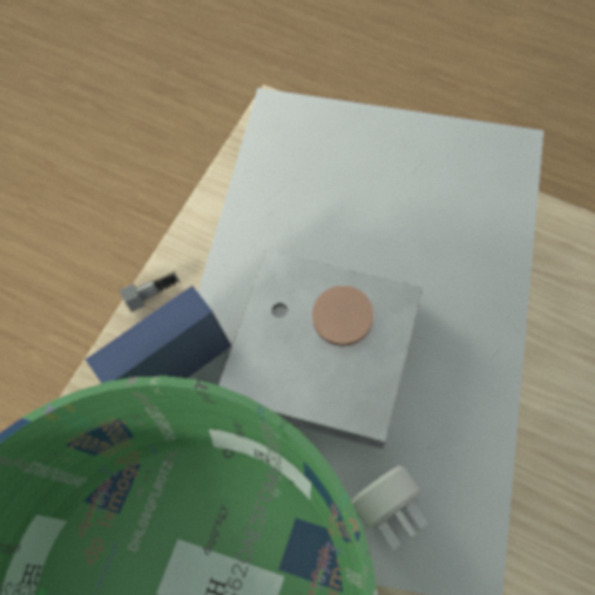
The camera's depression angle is 68°.
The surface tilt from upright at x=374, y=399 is 90°.
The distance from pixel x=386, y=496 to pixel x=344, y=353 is 99 mm.
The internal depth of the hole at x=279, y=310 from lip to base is 7 mm.
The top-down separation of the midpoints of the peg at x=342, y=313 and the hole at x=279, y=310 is 45 mm.
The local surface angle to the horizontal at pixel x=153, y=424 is 82°.
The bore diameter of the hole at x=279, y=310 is 12 mm.
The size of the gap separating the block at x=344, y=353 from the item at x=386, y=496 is 17 mm.
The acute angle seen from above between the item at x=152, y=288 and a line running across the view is 27°.
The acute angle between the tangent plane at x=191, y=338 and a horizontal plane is 89°.
